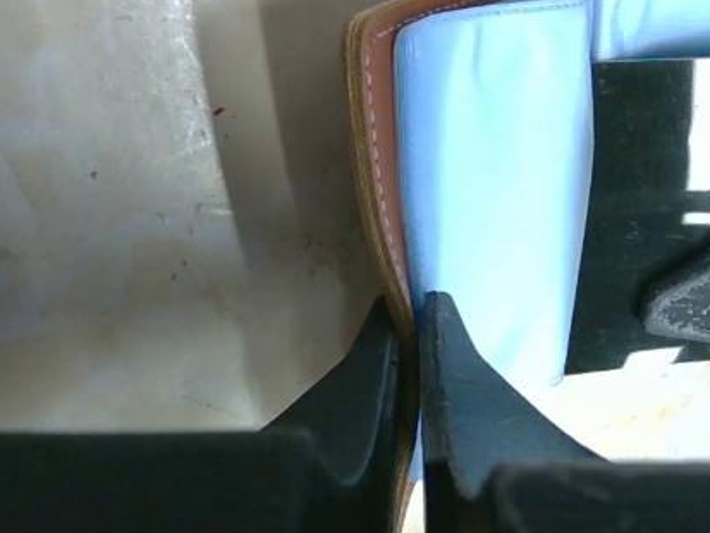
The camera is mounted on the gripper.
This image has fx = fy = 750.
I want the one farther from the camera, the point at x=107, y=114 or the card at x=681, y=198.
the card at x=681, y=198
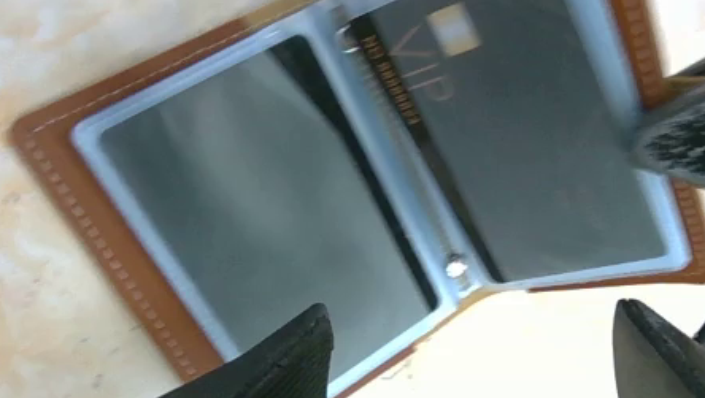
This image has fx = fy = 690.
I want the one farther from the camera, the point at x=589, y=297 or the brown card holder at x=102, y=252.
the point at x=589, y=297
